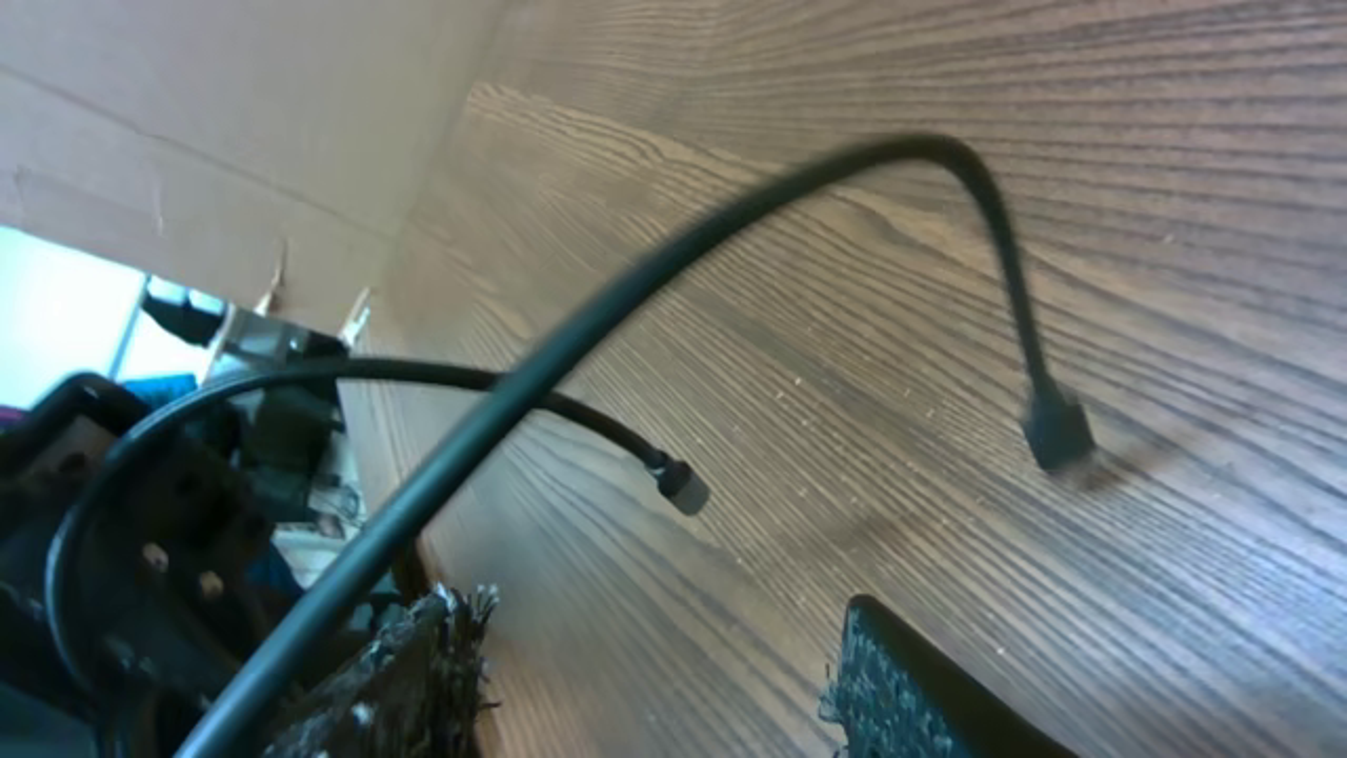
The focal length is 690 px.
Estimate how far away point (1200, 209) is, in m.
0.197
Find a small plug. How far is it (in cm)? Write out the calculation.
Pixel: (1059, 434)
Opposite edges: (1045, 394), (1068, 464)
Size in the image = √((1068 − 1045)² + (464 − 394)²) = 74 px
Actual size ≈ 2.2 cm
Distance from the camera = focal length × actual size ÷ size in the image = 690 × 2.2 ÷ 74 = 20.5 cm
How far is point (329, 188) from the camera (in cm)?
80.7
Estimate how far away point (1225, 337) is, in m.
0.184
